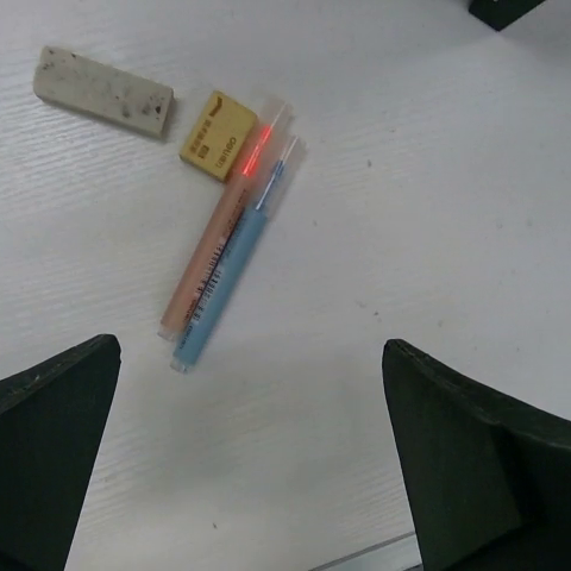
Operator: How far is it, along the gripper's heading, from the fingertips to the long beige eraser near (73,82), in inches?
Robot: Close to 4.1 in.
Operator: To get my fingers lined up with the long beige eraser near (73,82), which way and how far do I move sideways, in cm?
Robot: 7.4 cm to the left, approximately.
